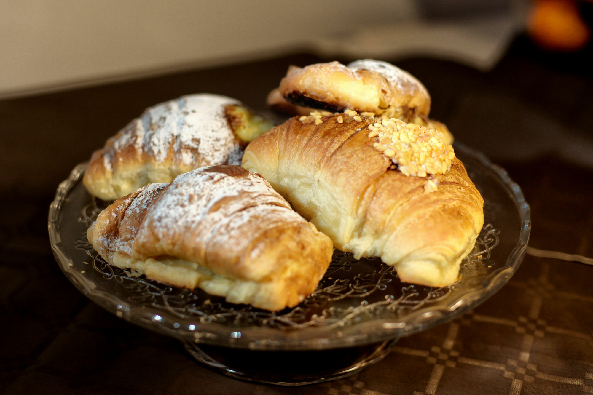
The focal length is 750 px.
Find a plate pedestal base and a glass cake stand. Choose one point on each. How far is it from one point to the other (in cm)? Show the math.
Plate pedestal base: at (288, 362), depth ≈ 44.4 cm
Glass cake stand: at (322, 318), depth ≈ 39.7 cm
Offset in the image plane ≈ 3.9 cm
Depth offset = 44.4 - 39.7 = 4.7 cm
Straight-line distance = sqrt(offset in the image plane^2 + depth offset^2) = sqrt(3.9^2 + 4.7^2) = 6.1 cm
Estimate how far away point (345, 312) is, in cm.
40.0
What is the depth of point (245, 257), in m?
0.394
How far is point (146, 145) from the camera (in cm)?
52.3
